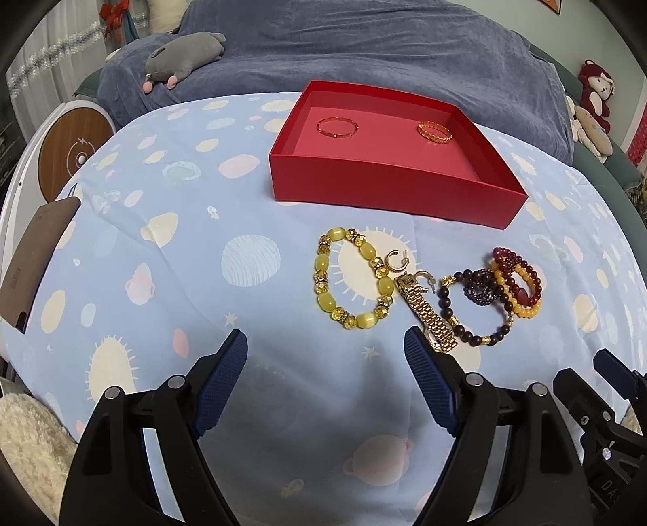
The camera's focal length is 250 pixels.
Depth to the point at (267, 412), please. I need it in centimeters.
About 12.4 cm.

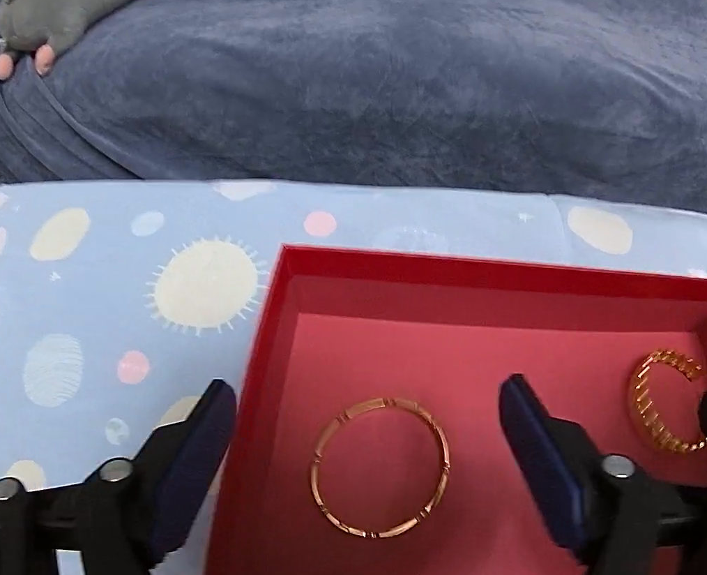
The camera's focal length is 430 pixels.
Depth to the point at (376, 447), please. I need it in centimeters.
About 17.3 cm.

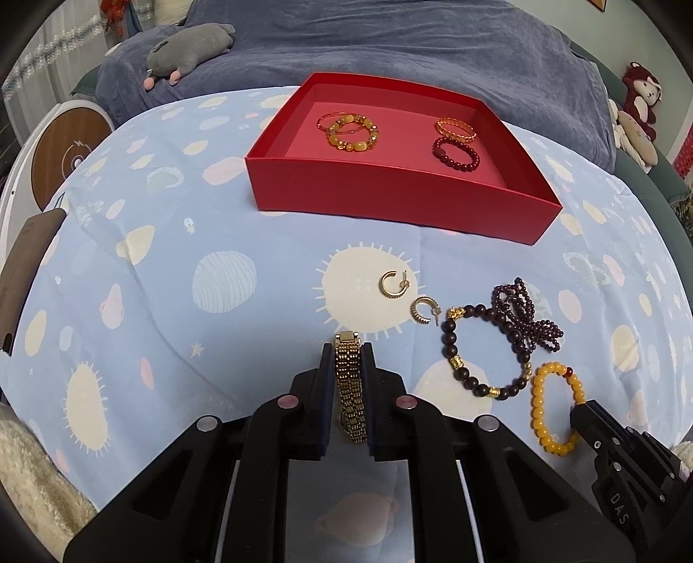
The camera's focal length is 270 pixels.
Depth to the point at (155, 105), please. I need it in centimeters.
About 63.6 cm.

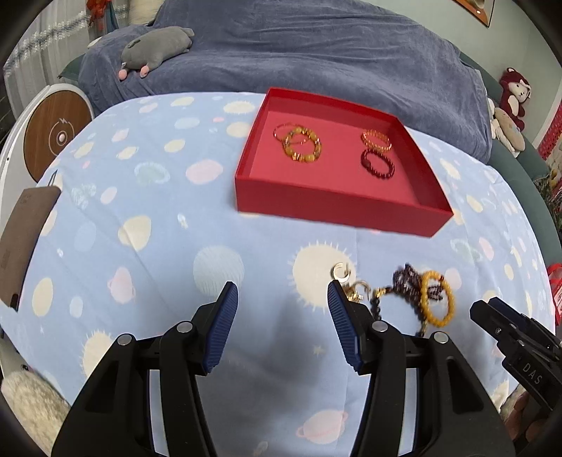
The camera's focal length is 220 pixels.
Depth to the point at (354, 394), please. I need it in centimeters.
About 13.2 cm.

